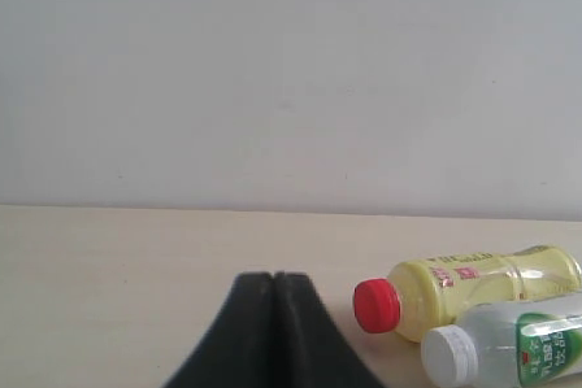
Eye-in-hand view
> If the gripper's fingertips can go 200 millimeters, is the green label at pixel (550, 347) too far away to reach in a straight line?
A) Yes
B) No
A
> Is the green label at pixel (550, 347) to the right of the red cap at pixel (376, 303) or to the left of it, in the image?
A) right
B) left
A
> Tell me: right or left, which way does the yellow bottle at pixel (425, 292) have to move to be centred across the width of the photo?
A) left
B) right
A
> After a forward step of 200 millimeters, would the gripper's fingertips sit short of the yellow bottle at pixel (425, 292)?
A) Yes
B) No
A
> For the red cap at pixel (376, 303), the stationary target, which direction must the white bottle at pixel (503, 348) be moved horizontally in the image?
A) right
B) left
B
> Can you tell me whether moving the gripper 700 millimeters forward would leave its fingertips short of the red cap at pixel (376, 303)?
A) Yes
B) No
B
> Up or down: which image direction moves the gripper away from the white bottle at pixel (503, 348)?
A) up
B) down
A
